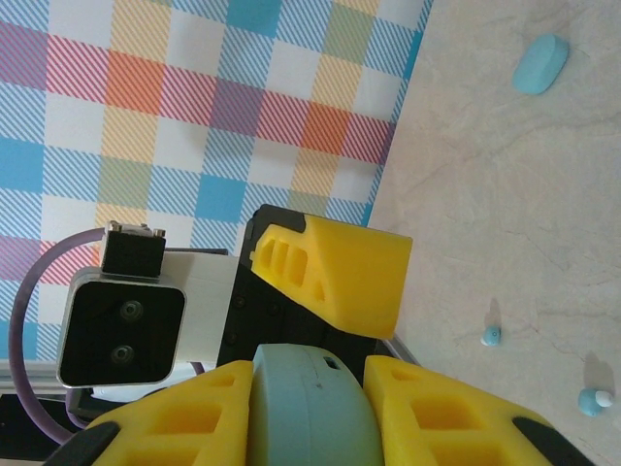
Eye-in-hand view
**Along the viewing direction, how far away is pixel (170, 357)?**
approx. 6.1 in

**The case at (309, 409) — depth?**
approx. 2.9 in

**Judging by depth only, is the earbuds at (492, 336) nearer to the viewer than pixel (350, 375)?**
nope

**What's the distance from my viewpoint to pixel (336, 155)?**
approx. 30.4 in

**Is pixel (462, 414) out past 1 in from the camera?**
yep

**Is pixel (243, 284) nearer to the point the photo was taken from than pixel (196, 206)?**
yep

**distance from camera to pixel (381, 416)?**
approx. 2.7 in

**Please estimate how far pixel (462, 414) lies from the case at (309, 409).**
approx. 1.1 in

